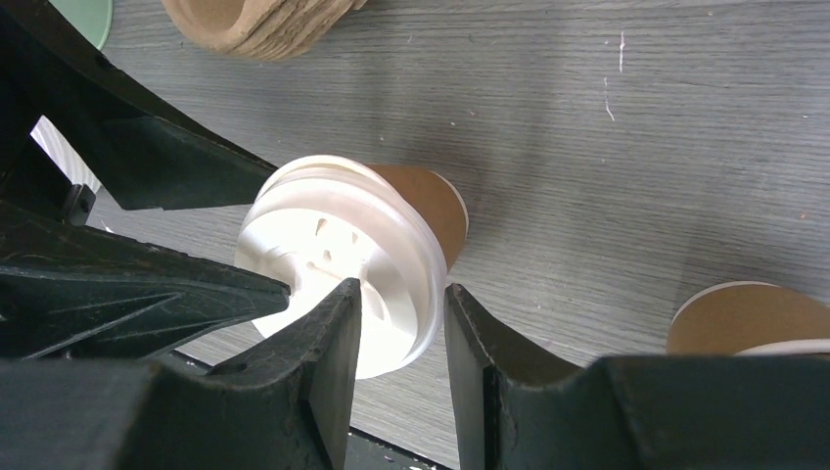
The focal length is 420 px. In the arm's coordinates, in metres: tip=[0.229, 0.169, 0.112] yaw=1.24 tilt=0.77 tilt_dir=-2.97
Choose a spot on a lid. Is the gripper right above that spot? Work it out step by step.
Lid: pixel (337, 256)
Going straight down, the gripper lands at: (401, 291)
Error right in the picture: about -0.021 m
Error up in the picture: about 0.013 m
Picture right, in the arm's axes = (cos(yaw), sin(yaw)) = (cos(1.24), sin(1.24)) = (0.325, 0.946)
Picture up, in the arm's axes = (-sin(yaw), cos(yaw)) = (-0.946, 0.325)
Move = error right * picture right + error up * picture up = -0.021 * (0.325, 0.946) + 0.013 * (-0.946, 0.325) = (-0.019, -0.016) m
New position = tip + move = (0.229, 0.169) + (-0.019, -0.016) = (0.210, 0.153) m
Length of the move = sqrt((-0.019)^2 + (-0.016)^2) = 0.025 m
Lined up (within 0.02 m)? 0.025 >= 0.02, so no
